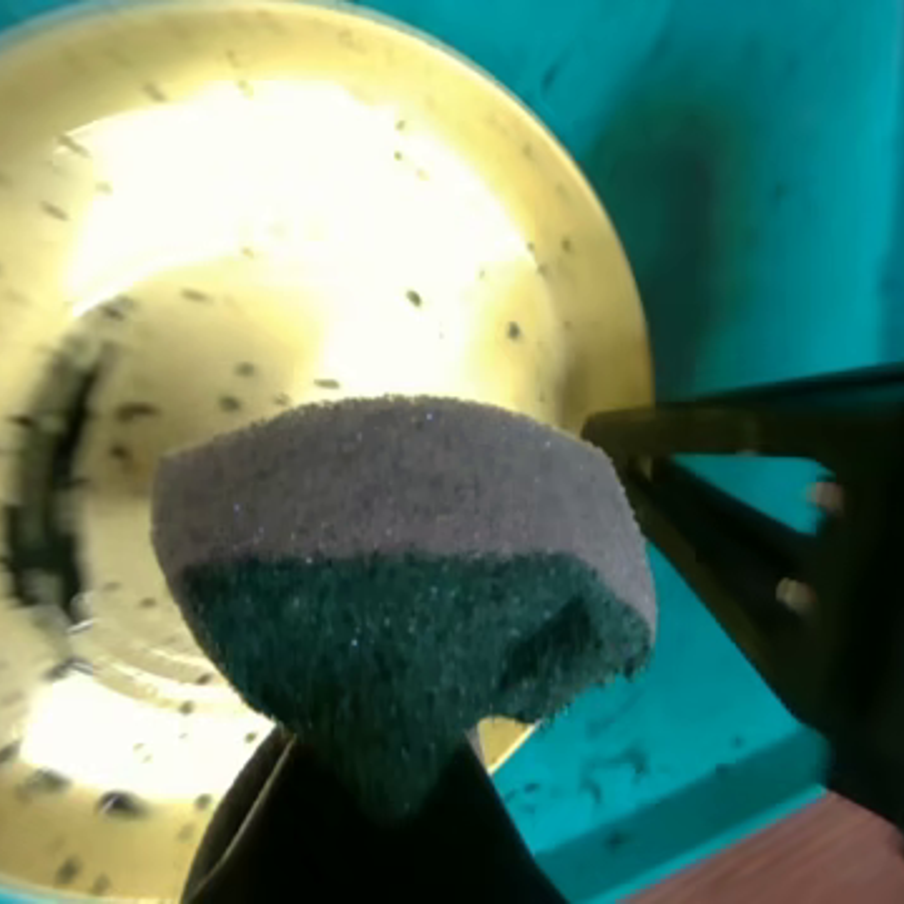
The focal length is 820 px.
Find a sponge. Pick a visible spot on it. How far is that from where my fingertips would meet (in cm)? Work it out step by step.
Where the fingertips would meet: at (368, 743), depth: about 9.5 cm
Sponge: at (400, 538), depth: about 6.9 cm
Ahead = object depth - fingertip depth = 6.9 - 9.5 = -2.6 cm
Right of the fingertips: about 0.3 cm
Down from the fingertips: about -2.7 cm
Straight-line distance = sqrt(ahead^2 + right^2 + down^2) = sqrt((-2.6)^2 + 0.3^2 + (-2.7)^2) = 3.8 cm
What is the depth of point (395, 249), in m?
0.177
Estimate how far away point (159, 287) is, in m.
0.160
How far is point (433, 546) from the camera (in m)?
0.068
